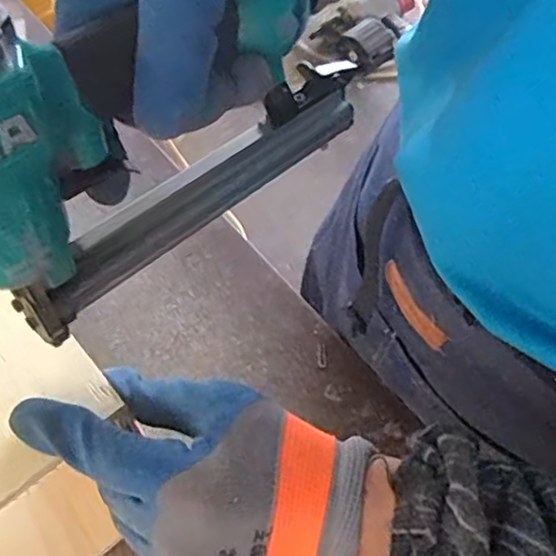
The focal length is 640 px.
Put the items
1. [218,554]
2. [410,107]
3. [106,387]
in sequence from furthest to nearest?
[410,107]
[106,387]
[218,554]

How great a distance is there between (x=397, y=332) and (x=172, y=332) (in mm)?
211

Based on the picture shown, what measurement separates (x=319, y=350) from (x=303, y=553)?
0.27 m

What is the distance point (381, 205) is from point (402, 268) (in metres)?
0.04

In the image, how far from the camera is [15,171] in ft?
0.72

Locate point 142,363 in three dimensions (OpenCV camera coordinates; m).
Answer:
(-0.116, 0.073, 0.547)

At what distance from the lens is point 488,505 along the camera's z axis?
290mm

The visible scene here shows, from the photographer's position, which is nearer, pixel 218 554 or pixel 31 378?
pixel 218 554

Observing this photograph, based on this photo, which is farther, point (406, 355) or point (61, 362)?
point (406, 355)

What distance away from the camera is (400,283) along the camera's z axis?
15.87 inches

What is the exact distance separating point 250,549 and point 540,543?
122 millimetres

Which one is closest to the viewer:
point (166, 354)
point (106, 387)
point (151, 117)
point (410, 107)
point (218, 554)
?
point (151, 117)

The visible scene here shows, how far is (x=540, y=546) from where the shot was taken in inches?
10.73

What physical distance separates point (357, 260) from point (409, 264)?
122mm

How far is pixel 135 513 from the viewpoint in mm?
286

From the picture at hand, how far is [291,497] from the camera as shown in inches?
11.45

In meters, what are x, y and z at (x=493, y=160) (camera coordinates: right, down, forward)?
(0.095, -0.053, 0.288)

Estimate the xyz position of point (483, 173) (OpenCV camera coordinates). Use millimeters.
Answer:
(93, -48, 296)

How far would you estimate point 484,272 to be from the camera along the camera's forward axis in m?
0.32

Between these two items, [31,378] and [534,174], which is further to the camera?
[31,378]

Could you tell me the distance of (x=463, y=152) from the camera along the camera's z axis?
0.983 ft

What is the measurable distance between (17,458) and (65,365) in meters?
0.05

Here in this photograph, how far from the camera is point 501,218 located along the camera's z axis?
0.30 m
